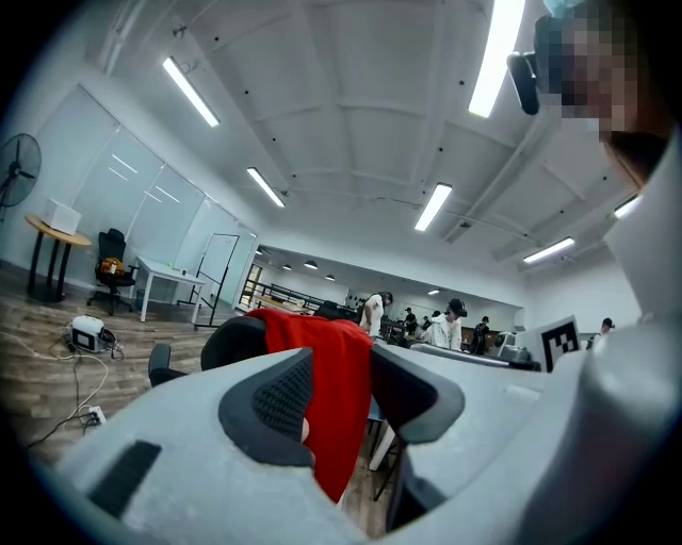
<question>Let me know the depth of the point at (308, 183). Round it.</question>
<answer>~376 cm</answer>
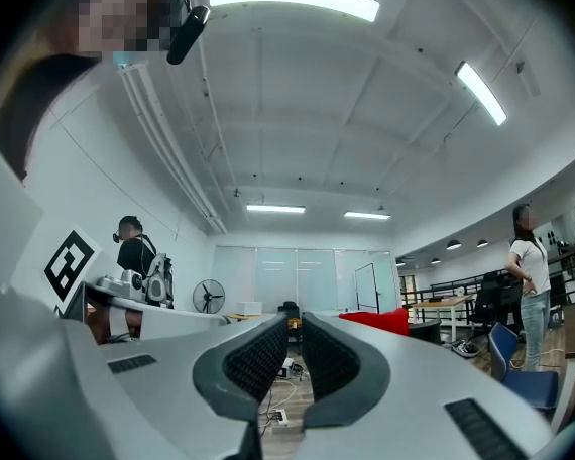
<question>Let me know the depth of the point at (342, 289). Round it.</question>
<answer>~387 cm</answer>
